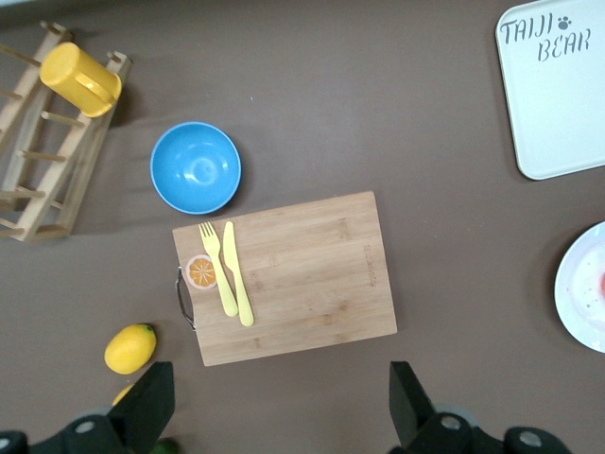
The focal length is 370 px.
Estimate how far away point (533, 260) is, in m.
0.599
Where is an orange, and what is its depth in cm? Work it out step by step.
Location: (200, 273)
Edges: (195, 256), (204, 289)
Size in pixels = √((204 − 195)² + (289 − 256)²) = 34 px
Actual size ≈ 5.5 cm
Depth = focal length × actual size / size in pixels = 370 × 5.5 / 34 = 59.9 cm
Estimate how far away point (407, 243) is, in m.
0.600
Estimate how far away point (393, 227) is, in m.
0.597
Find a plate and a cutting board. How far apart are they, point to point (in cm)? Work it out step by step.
Plate: pixel (580, 274), depth ≈ 59.0 cm
Cutting board: pixel (314, 264), depth ≈ 59.1 cm
Difference across the image ≈ 43.4 cm
Depth difference = 59.1 − 59.0 = 0.1 cm
Straight-line distance = √(difference across the image² + depth difference²) = √(43.4² + 0.1²) = 43.4 cm
